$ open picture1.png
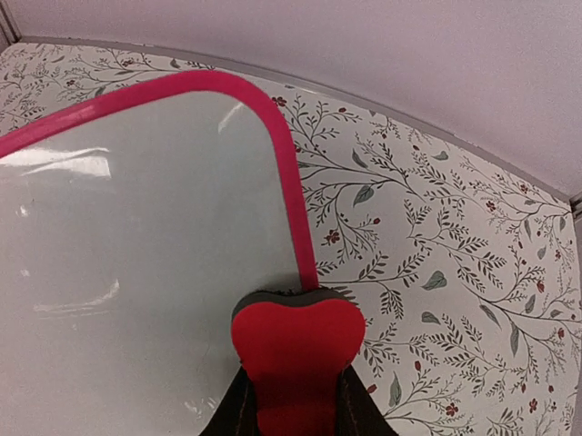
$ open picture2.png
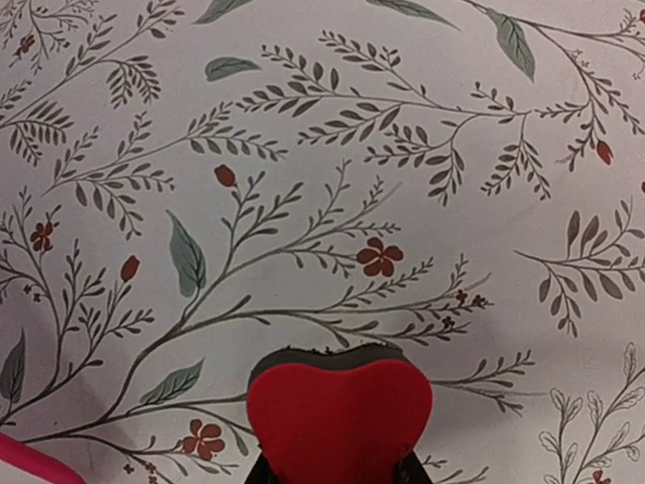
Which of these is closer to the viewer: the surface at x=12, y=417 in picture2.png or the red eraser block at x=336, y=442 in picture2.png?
the red eraser block at x=336, y=442 in picture2.png

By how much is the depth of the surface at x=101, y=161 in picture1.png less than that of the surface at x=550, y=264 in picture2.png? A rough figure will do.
8cm

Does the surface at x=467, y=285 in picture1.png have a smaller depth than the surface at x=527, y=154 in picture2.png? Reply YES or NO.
NO

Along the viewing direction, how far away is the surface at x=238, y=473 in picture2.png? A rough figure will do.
13cm

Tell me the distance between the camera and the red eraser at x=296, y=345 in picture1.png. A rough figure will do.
8cm

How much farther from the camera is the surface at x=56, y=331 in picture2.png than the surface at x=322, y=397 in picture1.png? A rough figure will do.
7cm

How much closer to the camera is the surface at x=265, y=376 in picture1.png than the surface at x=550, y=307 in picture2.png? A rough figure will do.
6cm

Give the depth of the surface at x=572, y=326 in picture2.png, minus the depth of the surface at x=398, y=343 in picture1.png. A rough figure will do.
-12cm

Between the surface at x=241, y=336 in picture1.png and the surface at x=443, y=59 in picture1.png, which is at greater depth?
the surface at x=443, y=59 in picture1.png

